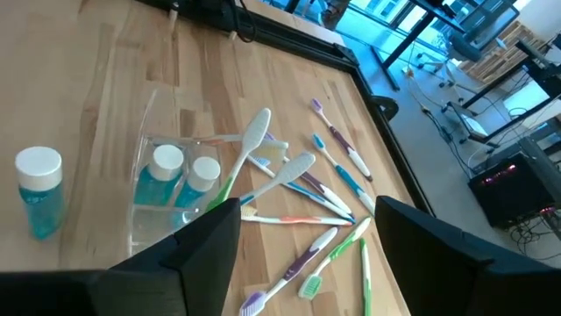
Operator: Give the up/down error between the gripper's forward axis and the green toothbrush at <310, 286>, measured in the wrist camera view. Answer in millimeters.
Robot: Viewed through the wrist-mounted camera, the green toothbrush at <310, 286> is displaced vertically from the gripper's boresight by 185 millimetres down.
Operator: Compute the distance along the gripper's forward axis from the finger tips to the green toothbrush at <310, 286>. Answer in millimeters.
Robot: The fingertips would draw level with the green toothbrush at <310, 286> after a forward move of 145 millimetres.
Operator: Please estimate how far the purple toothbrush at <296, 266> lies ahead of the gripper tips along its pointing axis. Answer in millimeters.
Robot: The forward offset of the purple toothbrush at <296, 266> from the gripper's fingertips along the approach axis is 161 millimetres.
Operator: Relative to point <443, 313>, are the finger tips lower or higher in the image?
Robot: In the image, the finger tips appear higher than point <443, 313>.
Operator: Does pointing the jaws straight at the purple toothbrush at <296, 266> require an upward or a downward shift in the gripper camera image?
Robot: To point straight at the purple toothbrush at <296, 266>, the robot's hand shifts in its camera picture down.
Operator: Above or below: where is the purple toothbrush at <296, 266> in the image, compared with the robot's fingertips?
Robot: The purple toothbrush at <296, 266> appears below the robot's fingertips in the image.
